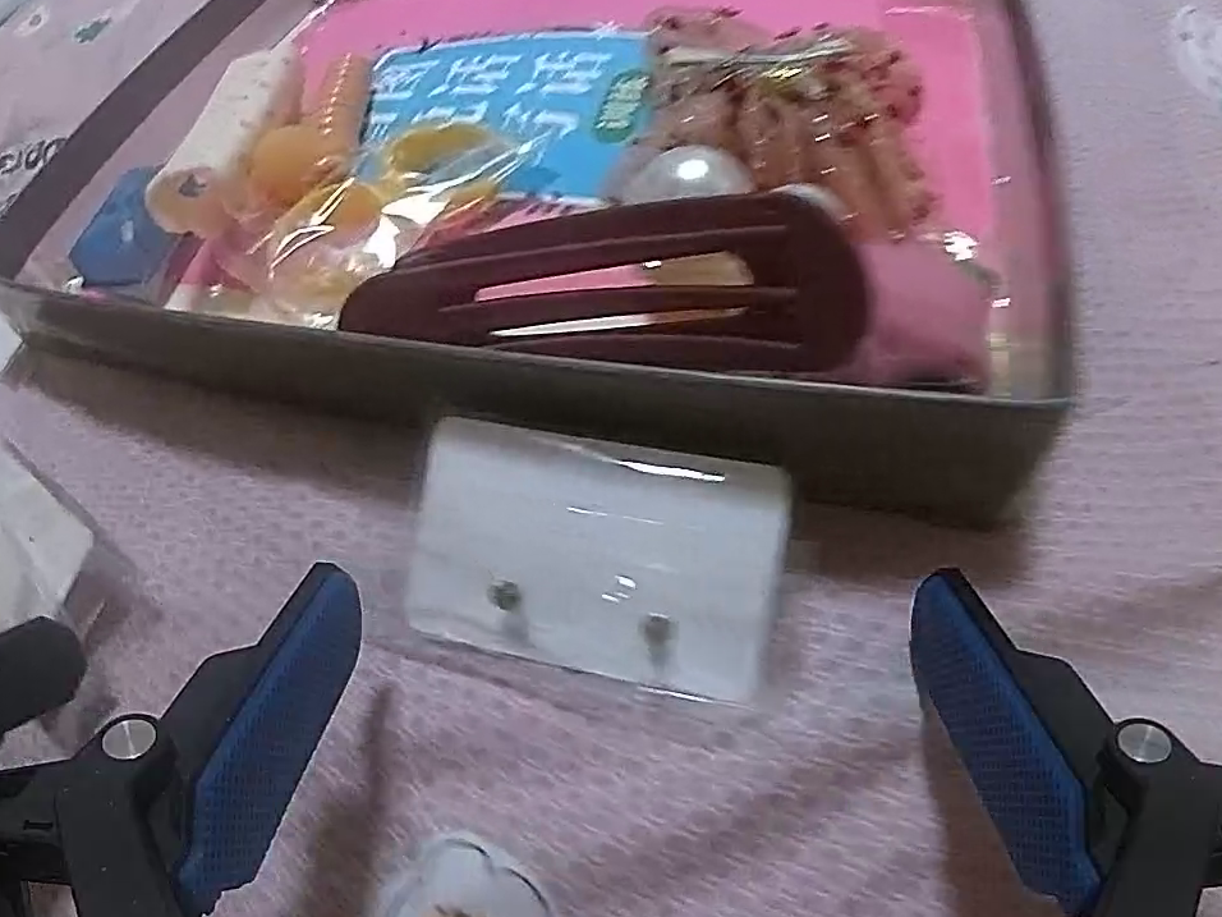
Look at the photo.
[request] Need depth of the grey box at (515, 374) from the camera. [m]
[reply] roughly 0.129 meters
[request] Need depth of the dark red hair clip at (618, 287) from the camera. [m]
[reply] roughly 0.147 meters
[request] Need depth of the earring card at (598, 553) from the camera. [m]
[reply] roughly 0.128 meters
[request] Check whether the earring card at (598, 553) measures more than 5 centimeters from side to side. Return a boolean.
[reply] false
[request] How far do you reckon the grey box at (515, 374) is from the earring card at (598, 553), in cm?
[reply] roughly 3.3 centimeters
